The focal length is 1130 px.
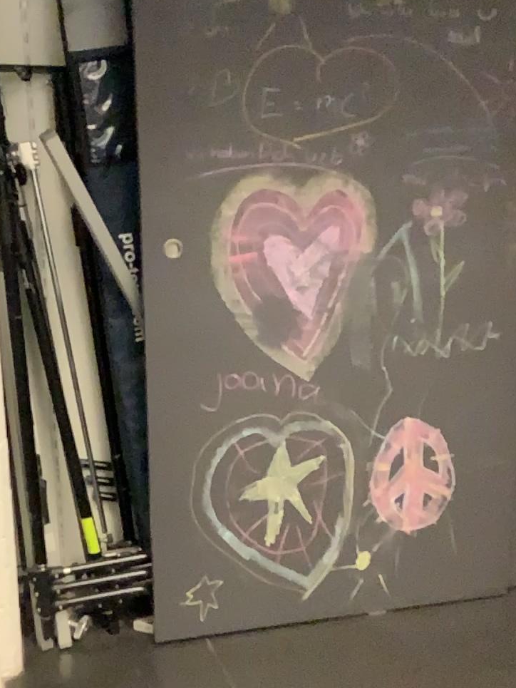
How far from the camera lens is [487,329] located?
9.92 feet

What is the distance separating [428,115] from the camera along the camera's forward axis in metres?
2.83

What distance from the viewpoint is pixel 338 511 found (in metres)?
3.02

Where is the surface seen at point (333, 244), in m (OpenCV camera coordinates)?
(0.18, -0.24, 2.83)

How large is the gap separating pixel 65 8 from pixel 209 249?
0.69 metres

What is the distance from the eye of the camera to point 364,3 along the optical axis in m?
2.71

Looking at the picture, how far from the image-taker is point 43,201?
114 inches

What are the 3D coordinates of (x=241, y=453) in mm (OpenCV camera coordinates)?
(-41, 279, 2897)

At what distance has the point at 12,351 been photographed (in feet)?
9.63

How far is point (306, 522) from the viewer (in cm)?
300

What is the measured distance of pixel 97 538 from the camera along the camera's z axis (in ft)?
10.1

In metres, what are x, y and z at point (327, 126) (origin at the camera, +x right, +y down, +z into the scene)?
(0.16, -0.52, 2.75)

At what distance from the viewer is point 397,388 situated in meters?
2.98
